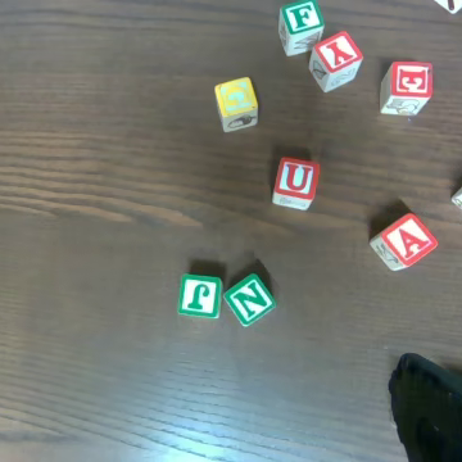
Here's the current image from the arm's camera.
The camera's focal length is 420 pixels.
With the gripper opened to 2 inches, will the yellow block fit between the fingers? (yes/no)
yes
